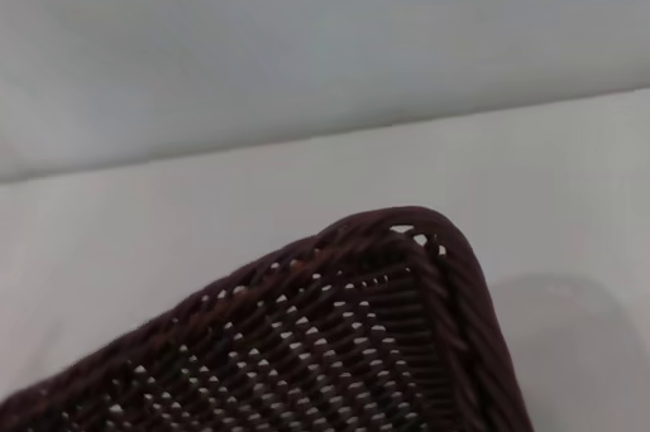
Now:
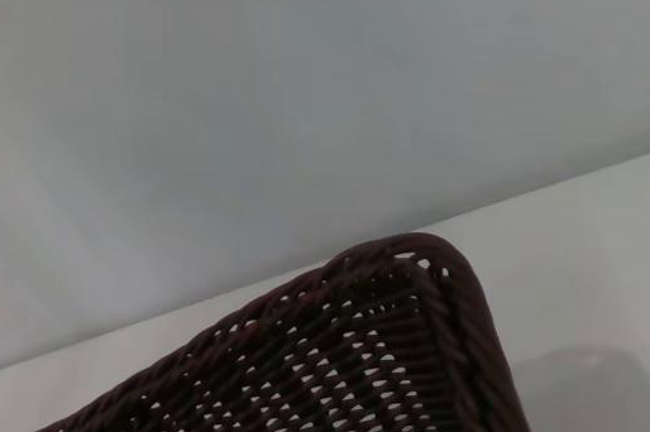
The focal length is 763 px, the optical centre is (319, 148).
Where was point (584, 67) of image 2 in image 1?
[528, 1]
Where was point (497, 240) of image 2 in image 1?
[417, 152]
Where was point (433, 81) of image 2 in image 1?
out of view
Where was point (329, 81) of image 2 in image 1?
out of view
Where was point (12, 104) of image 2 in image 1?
out of view
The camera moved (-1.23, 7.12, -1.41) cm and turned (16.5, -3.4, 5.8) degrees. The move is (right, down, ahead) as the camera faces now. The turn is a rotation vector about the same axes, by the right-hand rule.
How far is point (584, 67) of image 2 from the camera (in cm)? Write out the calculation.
Same point in image 1: (528, 1)
Lens distortion: small
Corrected for the turn = (528, 1) rotated by (-16.5, 3.4, -5.8) degrees = (569, 199)
Disparity in y = 199 − 67 = 132 px
Pixels from centre = 199 − 148 = 51 px
Depth = (focal length × move down − pixels from centre × move ahead) ÷ disparity = (763 × 7.12 − 51 × (-1.41)) ÷ 132 = (5432.56 − (-71.91)) ÷ 132 = 5504.47 ÷ 132 = 41.7 cm
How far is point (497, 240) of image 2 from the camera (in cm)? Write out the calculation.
Same point in image 1: (417, 152)
Lens distortion: small
Corrected for the turn = (417, 152) rotated by (-16.5, 3.4, -5.8) degrees = (480, 366)
Disparity in y = 366 − 240 = 126 px
Pixels from centre = 366 − 148 = 218 px
Depth = (focal length × move down − pixels from centre × move ahead) ÷ disparity = (763 × 7.12 − 218 × (-1.41)) ÷ 126 = (5432.56 − (-307.38)) ÷ 126 = 5739.94 ÷ 126 = 45.6 cm
